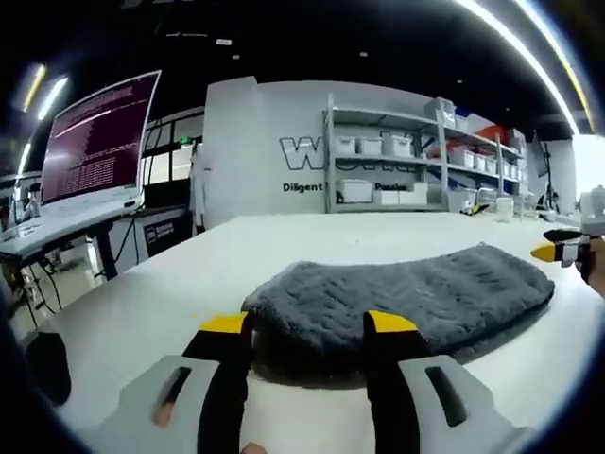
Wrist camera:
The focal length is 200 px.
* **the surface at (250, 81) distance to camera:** 225 centimeters
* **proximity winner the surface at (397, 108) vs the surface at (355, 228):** the surface at (355, 228)
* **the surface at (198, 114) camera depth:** 284 centimeters
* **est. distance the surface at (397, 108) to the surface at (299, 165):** 182 centimeters
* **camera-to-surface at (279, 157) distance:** 259 centimeters
